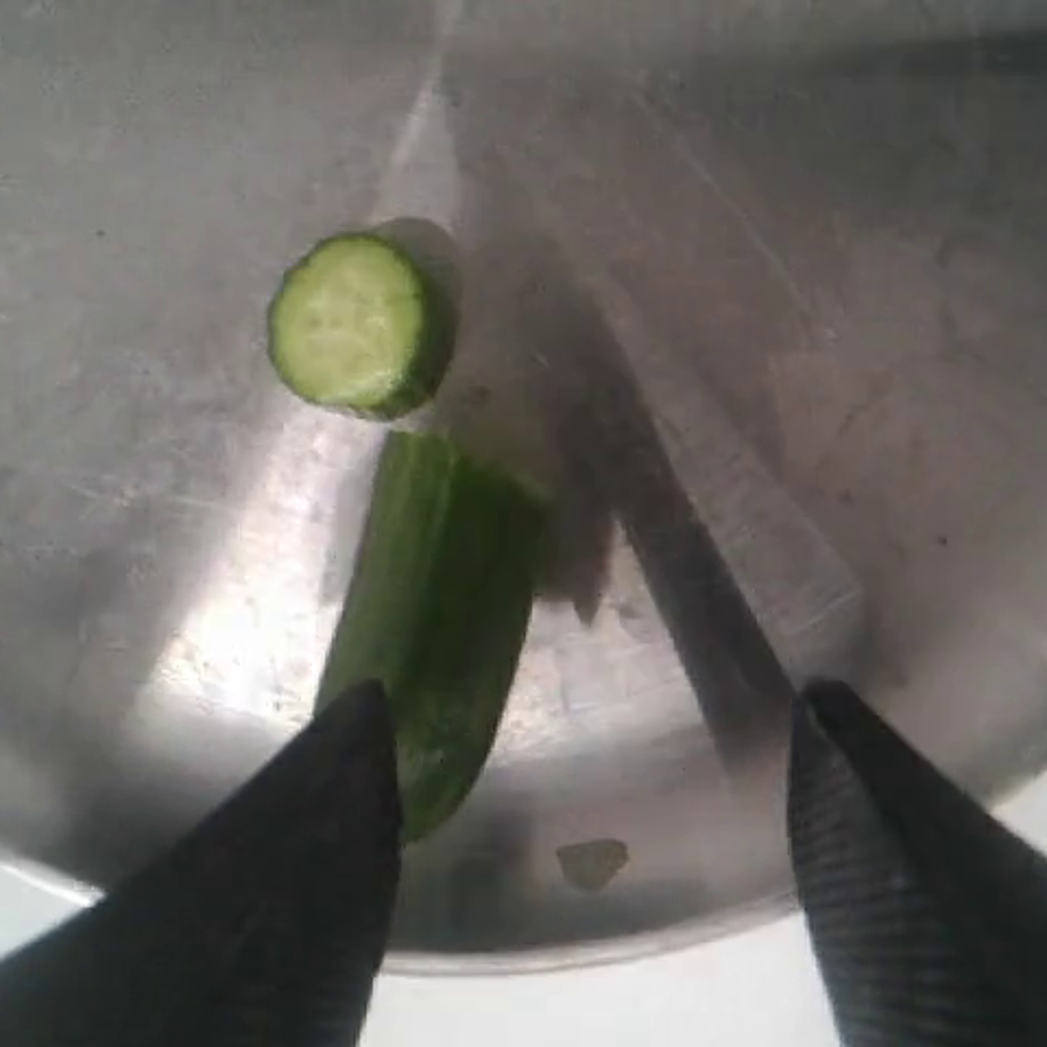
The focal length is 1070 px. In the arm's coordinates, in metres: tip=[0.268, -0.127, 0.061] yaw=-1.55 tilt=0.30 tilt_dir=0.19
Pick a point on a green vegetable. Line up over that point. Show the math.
Green vegetable: at (437, 609)
Spot straight below the gripper: (603, 668)
Error right in the image ≈ -0.020 m
Error up in the image ≈ 0.014 m
Image right, in the arm's axes = (cos(yaw), sin(yaw)) = (cos(-1.55), sin(-1.55)) = (0.021, -1.000)
Image up, in the arm's axes = (-sin(yaw), cos(yaw)) = (1.000, 0.021)
Move = error right · image right + error up · image up = -0.020 · (0.021, -1.000) + 0.014 · (1.000, 0.021) = (0.014, 0.020) m
Target = tip + move = (0.268, -0.127) + (0.014, 0.020) = (0.282, -0.107) m
Length of the move = √(0.014² + 0.020²) = 0.024 m
Lined up before moving (within 0.02 m)? 0.024 ≥ 0.02, so no
